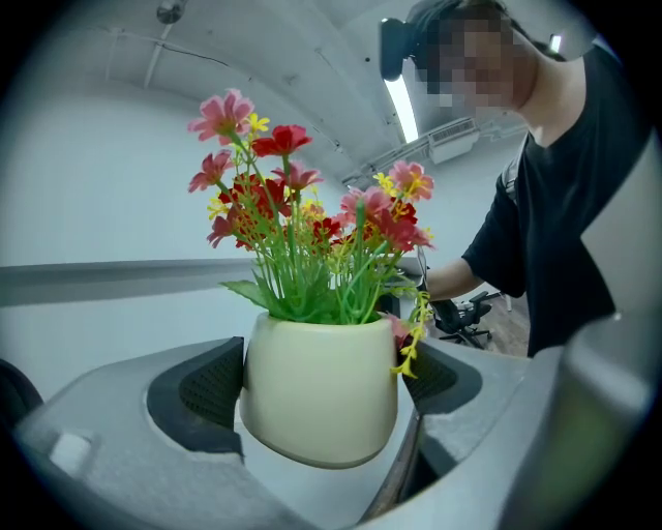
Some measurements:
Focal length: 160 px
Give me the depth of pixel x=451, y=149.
2.06 m
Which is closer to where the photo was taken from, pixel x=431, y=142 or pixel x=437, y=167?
pixel x=431, y=142
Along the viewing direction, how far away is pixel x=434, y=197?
2.70 m
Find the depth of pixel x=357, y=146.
2.40 m
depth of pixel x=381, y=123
1.98 m
